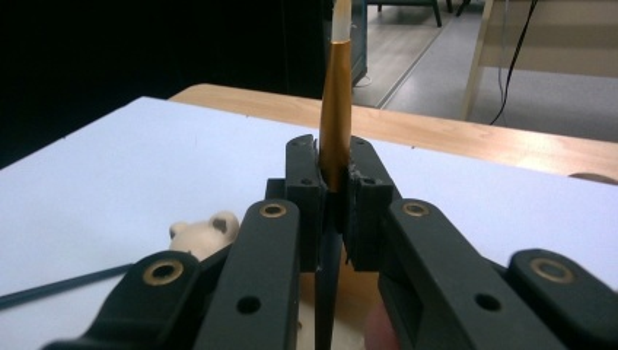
[request] Locate the bear and estimate the distance from the camera (inches). If something is missing from the image, reply "skip".
[reply] (x=203, y=232), 4.2 inches
[request] How far is the spot at pixel (x=589, y=50) to the thin dark rod at pixel (x=66, y=288)? If something is missing from the image, reply "skip".
[reply] 60.7 inches
[request] Find the paintbrush. Give the pixel, then the depth in inches. If something is missing from the image, reply "skip".
[reply] (x=335, y=110), 3.5 inches
[request] I'd like the distance from the camera to the spot at pixel (x=454, y=102).
[reply] 69.9 inches
